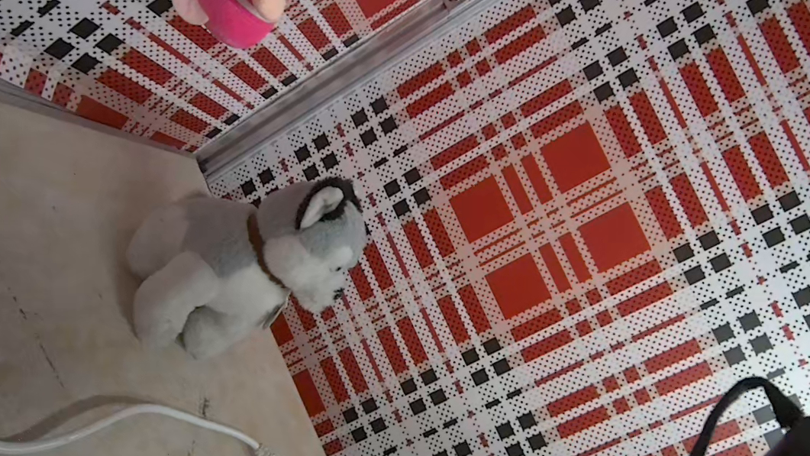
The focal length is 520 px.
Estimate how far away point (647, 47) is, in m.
0.682
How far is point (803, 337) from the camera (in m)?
0.652
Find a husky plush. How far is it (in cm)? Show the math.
Location: (220, 260)
Endpoints: (140, 285), (361, 254)
Apparent span = sqrt((361 - 140)^2 + (285 - 254)^2) = 223 px
Physical span ≈ 21.2 cm
Depth = focal length * physical span / apparent span = 520 * 21.2 / 223 = 49.4 cm
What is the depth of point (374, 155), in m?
0.766
